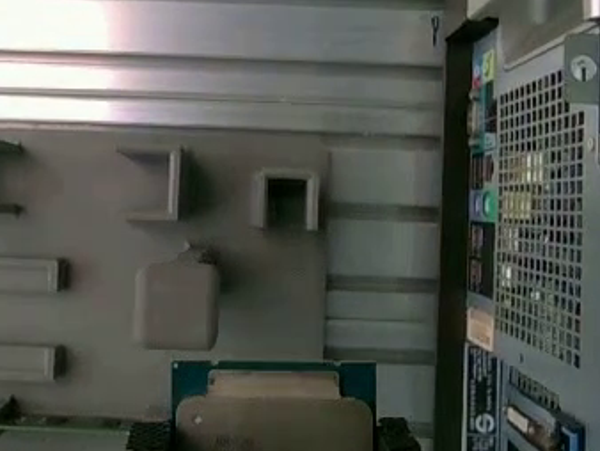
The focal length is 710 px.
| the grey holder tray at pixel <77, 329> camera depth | 380 millimeters. |
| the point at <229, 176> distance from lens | 386 millimeters. |
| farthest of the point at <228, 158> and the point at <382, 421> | The point at <228, 158>. |
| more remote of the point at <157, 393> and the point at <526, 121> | The point at <157, 393>. |
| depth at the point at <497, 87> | 346 millimeters. |
